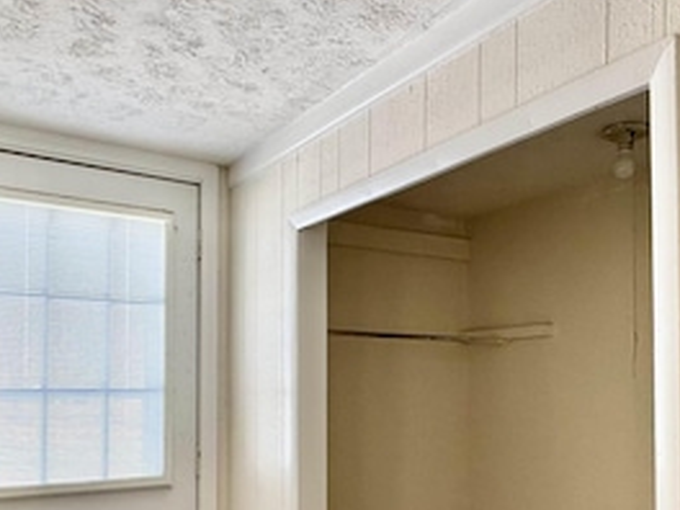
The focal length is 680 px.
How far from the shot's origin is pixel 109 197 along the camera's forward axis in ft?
8.46

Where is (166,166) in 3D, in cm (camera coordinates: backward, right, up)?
(-270, -63, 30)

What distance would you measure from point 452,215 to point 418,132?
1568 millimetres

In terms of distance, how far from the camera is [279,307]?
7.63 ft

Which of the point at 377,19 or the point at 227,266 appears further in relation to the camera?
the point at 227,266

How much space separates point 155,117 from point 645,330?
1855mm

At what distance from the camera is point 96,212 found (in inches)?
101

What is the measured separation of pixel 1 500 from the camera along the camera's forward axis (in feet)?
7.31

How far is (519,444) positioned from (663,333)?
6.62ft

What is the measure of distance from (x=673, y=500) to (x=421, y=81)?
117 centimetres

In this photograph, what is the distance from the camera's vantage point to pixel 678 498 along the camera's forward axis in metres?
0.99

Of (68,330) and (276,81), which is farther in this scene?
(68,330)

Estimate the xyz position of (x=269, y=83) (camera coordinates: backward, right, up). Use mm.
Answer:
(-2068, -188, 460)

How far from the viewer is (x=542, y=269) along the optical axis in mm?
2923

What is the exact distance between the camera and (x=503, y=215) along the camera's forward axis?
319cm

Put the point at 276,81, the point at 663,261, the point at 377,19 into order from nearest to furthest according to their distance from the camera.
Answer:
the point at 663,261
the point at 377,19
the point at 276,81

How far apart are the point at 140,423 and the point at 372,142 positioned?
1.34 m

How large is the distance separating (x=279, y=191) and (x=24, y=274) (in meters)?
0.90

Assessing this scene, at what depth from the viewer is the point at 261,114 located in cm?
230

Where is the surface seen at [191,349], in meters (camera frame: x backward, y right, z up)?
(-2.62, -0.55, -0.38)

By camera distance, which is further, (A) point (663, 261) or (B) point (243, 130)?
(B) point (243, 130)

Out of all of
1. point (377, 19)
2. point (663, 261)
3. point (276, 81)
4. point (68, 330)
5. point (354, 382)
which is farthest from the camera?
point (354, 382)

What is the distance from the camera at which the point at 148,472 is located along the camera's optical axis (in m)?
2.46
